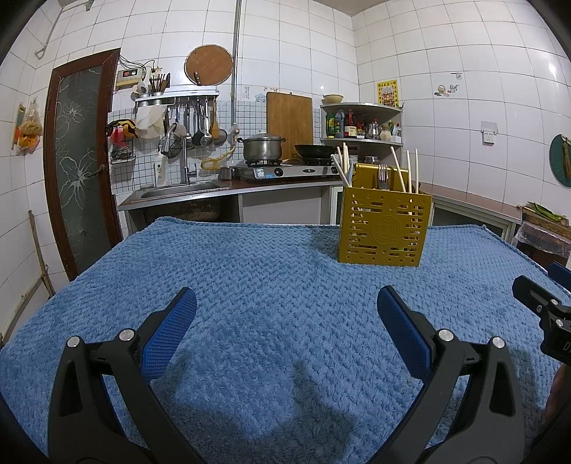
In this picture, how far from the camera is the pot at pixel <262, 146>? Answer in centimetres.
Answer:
125.6
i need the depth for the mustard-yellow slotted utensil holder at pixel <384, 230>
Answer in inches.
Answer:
13.2
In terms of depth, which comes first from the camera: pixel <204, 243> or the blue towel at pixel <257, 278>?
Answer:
blue towel at pixel <257, 278>
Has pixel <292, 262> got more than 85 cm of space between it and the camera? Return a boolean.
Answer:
false
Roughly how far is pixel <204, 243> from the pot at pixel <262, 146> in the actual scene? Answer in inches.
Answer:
38.2
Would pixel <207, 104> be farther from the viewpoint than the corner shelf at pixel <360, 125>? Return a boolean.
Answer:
false
